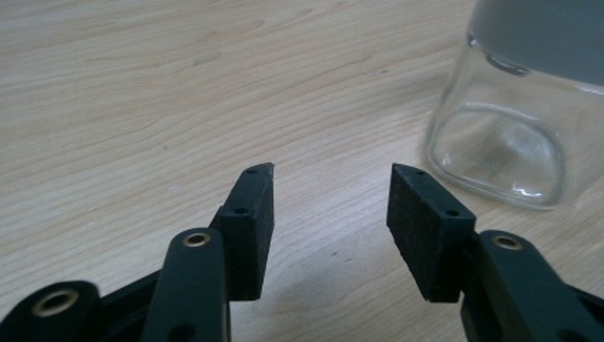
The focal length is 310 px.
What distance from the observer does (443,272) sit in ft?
0.248
